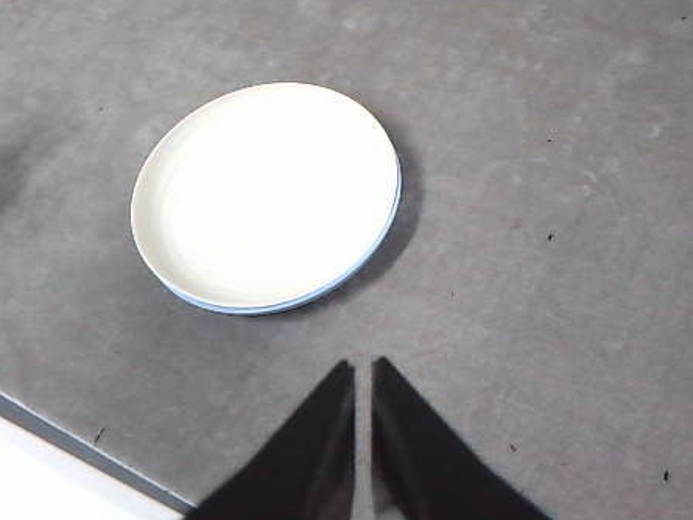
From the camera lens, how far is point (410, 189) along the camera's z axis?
52.7 cm

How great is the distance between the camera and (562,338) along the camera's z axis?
43.9cm

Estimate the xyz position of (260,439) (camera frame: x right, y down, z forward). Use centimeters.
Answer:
(-5.4, 11.3, 45.1)

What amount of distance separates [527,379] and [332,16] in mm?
399

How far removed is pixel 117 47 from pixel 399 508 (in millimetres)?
698

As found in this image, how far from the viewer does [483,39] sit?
0.59 meters

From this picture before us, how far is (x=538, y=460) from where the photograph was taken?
1.335 ft

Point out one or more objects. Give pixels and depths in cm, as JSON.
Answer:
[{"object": "white plate", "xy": [262, 193], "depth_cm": 54.5}, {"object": "blue plate", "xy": [386, 209], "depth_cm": 50.0}]

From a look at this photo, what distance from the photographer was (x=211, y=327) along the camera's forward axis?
19.86 inches

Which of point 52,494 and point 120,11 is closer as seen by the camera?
point 52,494

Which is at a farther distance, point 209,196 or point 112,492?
point 209,196

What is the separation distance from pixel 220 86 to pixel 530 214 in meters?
0.31

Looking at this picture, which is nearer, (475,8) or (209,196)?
(209,196)

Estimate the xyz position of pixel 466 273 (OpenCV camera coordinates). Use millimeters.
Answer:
(82, 9, 477)

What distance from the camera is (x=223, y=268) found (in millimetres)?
516

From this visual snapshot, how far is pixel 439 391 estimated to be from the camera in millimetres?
440

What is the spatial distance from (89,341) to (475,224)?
0.29 meters

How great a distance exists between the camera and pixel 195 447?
0.46 meters
